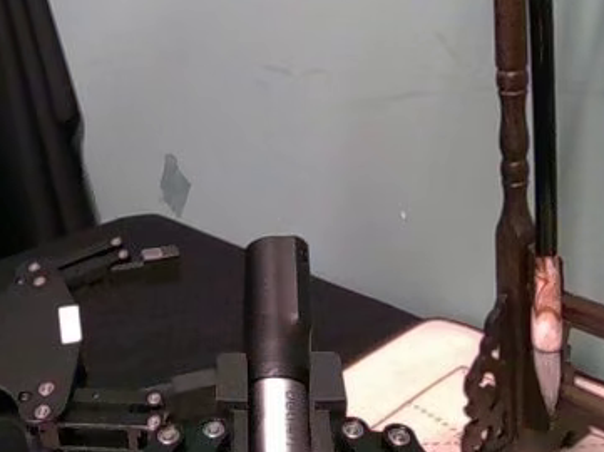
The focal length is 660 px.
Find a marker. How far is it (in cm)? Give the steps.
Pixel: (278, 315)
Edges: (248, 372), (309, 371)
Size in the image = √((309 − 248)² + (372 − 371)²) = 61 px
Real size ≈ 1.4 cm
Depth = focal length × real size / size in the image = 660 × 1.4 / 61 = 15.1 cm
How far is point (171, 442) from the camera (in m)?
0.139
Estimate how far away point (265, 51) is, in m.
0.583
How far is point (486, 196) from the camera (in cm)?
44.5
